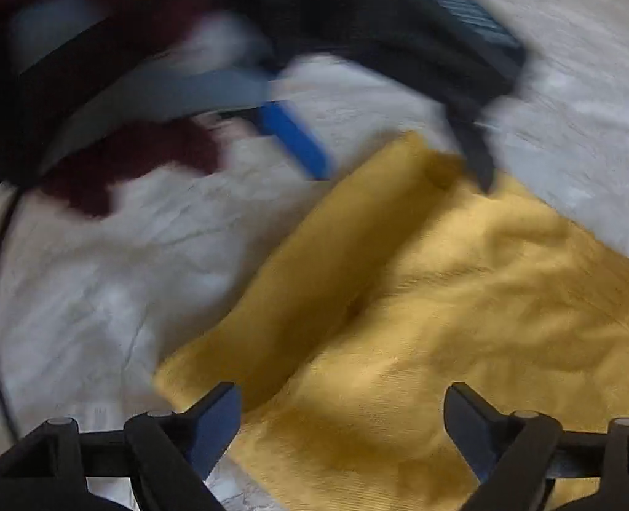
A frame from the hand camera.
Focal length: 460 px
In the real scene, the spot at <39, 327> and the spot at <541, 29> are separated by 68 cm, point to point.
In the real scene, the spot at <139, 453> and the spot at <607, 24> are separated by 93 cm, point to point.
In the real scene, the spot at <576, 267> and the spot at <446, 371> are separated by 12 cm, point to point.
The estimated depth of the spot at <39, 327> from the camera is 21 cm.
The spot at <607, 24> sits 64 cm from the camera.
